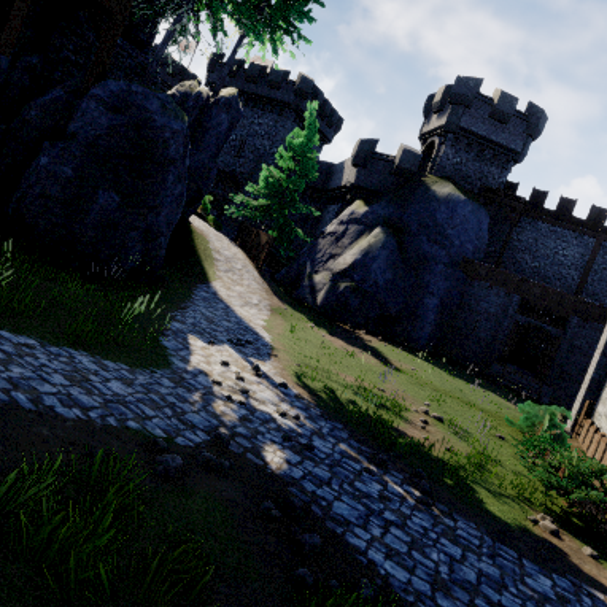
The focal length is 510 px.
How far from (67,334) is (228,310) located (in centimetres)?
1003

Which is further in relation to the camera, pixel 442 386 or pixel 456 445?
pixel 442 386

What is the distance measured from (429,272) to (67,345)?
77.6 feet

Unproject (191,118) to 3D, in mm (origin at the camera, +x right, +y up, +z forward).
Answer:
(-4778, 7887, 20791)

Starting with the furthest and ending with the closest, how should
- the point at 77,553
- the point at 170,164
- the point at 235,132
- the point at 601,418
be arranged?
the point at 235,132 → the point at 601,418 → the point at 170,164 → the point at 77,553

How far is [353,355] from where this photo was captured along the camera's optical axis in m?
19.0

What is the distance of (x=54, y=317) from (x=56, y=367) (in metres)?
3.11

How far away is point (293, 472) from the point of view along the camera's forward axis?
27.4 feet

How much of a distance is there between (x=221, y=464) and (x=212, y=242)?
20.3 metres

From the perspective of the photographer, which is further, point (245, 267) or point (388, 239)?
point (388, 239)

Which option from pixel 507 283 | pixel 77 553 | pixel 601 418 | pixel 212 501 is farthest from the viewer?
pixel 507 283

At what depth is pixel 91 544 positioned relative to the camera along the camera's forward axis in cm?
417

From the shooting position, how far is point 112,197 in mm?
15590

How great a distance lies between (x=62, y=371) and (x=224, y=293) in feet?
46.4

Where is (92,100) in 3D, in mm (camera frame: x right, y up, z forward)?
(-6350, 6113, 14654)

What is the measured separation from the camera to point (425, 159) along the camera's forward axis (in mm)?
37218

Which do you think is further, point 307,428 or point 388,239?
point 388,239

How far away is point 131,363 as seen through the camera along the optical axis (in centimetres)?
999

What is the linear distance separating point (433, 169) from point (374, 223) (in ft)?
22.3

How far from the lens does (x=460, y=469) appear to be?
11771mm

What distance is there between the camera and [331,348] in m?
19.8

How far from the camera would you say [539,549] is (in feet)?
30.5

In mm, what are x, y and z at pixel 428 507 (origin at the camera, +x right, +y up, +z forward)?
(2110, -3424, 9104)
